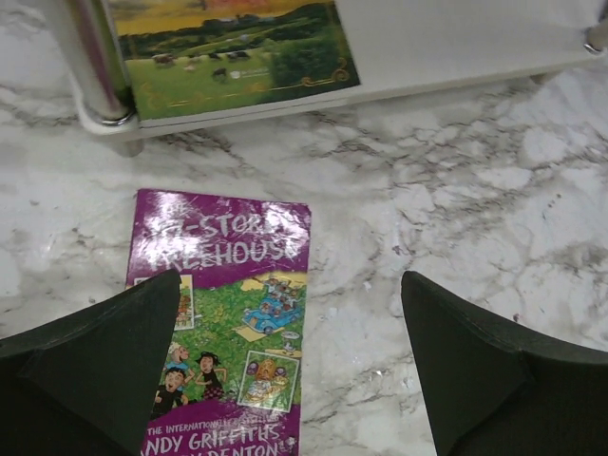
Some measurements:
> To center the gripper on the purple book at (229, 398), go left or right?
left
